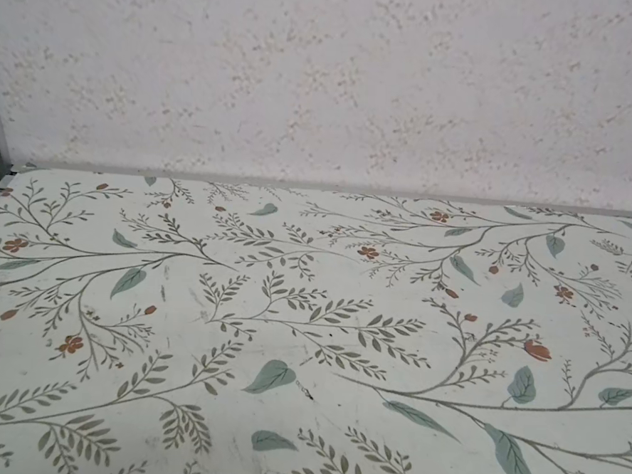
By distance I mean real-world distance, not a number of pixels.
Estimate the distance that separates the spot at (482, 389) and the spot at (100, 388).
8.5 inches

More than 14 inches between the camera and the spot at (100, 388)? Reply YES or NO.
NO

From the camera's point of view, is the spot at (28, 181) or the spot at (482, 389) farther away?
the spot at (28, 181)

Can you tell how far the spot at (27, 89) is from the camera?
16.3 inches

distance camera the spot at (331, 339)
11.7 inches

